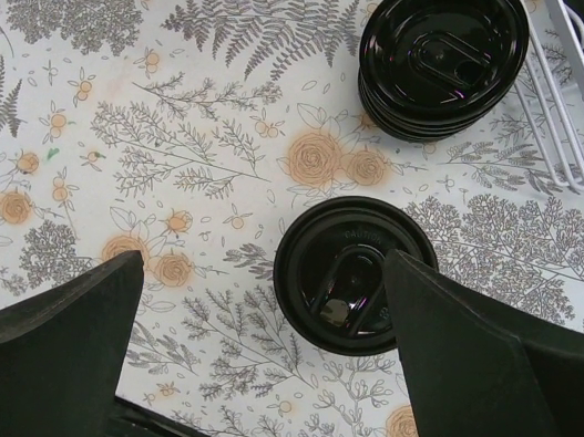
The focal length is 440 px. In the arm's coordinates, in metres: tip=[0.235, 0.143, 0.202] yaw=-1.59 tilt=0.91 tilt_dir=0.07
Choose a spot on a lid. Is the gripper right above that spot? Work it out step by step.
Lid: at (328, 266)
Going straight down, the gripper lands at: (284, 244)
Error right in the image ~ 0.023 m
Error up in the image ~ -0.011 m
Image right, in the arm's axes = (cos(yaw), sin(yaw)) = (cos(-1.59), sin(-1.59)) = (-0.019, -1.000)
Image up, in the arm's axes = (-sin(yaw), cos(yaw)) = (1.000, -0.019)
Move = error right * image right + error up * image up = 0.023 * (-0.019, -1.000) + (-0.011) * (1.000, -0.019) = (-0.011, -0.023) m
Goal = tip + move = (0.235, 0.143) + (-0.011, -0.023) = (0.224, 0.120) m
Distance to move = sqrt((-0.011)**2 + (-0.023)**2) = 0.025 m
Lined up (within 0.02 m)? 0.025 >= 0.02, so no
